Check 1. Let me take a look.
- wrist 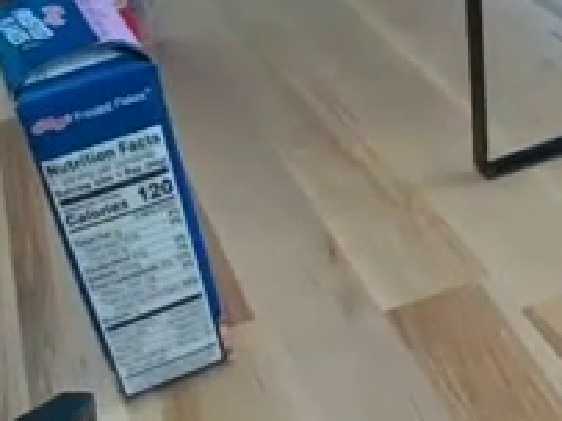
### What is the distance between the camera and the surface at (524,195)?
37.7 centimetres

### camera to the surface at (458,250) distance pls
35.5 centimetres

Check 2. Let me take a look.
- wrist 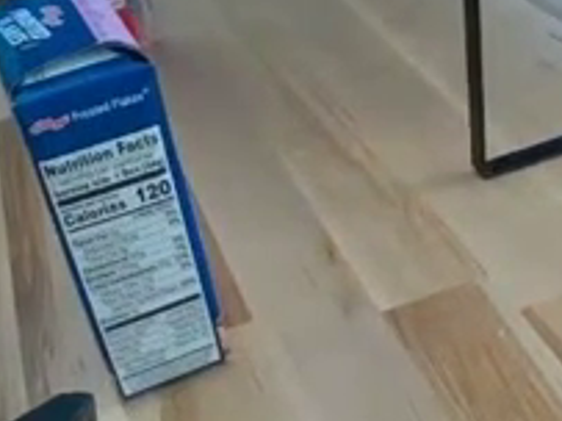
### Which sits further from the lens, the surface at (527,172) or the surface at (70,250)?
the surface at (527,172)

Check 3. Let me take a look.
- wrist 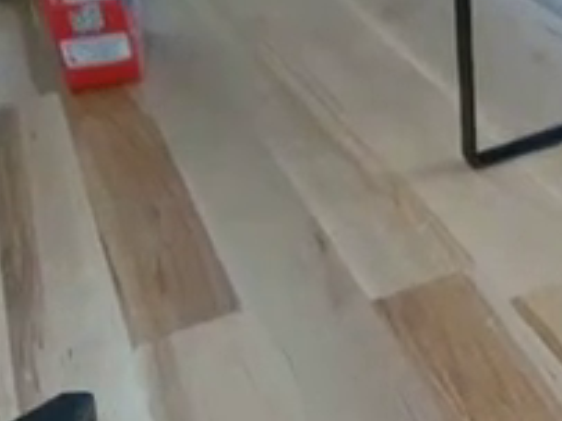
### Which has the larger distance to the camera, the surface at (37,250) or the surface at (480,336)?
the surface at (37,250)

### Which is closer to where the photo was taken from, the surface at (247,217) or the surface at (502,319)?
the surface at (502,319)

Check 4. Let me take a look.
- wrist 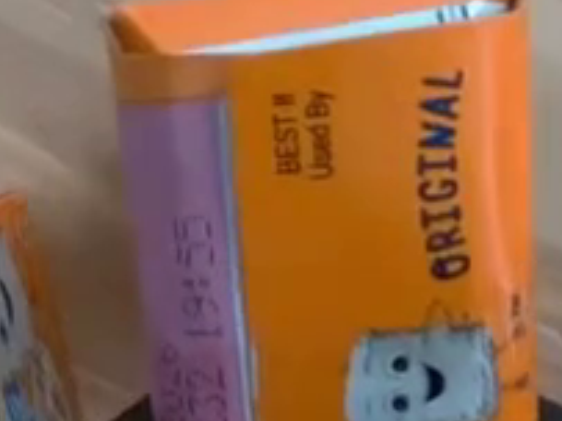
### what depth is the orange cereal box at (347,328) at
8.1 centimetres

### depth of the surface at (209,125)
7.9 centimetres

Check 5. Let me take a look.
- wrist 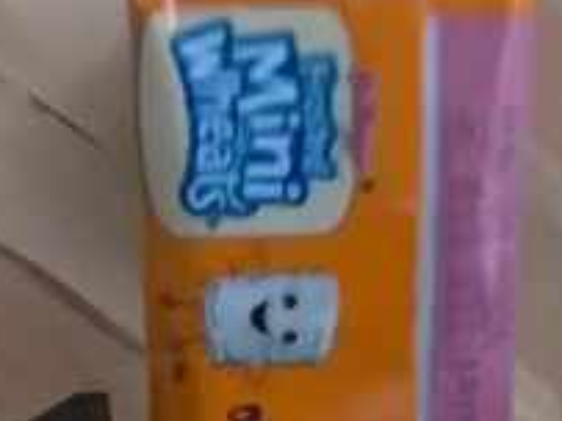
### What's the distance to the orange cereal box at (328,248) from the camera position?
9.3 centimetres

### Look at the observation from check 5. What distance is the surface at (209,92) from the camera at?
9.0 centimetres

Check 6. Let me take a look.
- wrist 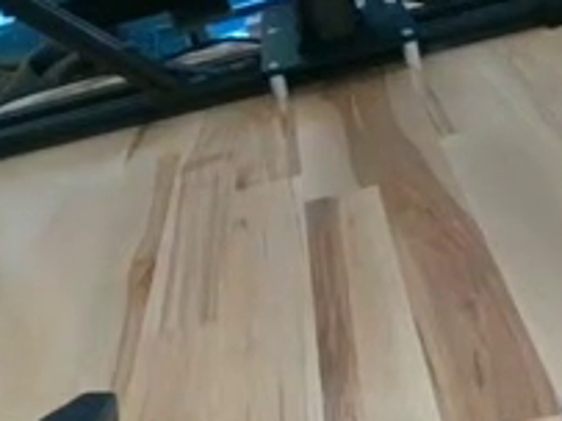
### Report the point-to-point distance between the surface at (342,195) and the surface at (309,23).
24.0 centimetres

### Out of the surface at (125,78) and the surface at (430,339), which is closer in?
the surface at (430,339)

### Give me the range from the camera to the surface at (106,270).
52.2 centimetres

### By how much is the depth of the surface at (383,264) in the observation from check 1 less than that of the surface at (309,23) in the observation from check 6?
37.1 centimetres

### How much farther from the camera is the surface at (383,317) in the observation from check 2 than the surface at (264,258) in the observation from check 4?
25.0 centimetres

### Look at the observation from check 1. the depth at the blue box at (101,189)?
26.8 centimetres

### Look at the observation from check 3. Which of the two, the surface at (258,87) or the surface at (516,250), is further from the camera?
the surface at (258,87)

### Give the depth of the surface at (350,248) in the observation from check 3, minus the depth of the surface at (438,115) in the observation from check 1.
-8.0 centimetres

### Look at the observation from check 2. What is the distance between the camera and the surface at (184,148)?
45.6 centimetres

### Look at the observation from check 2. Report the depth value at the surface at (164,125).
26.4 centimetres

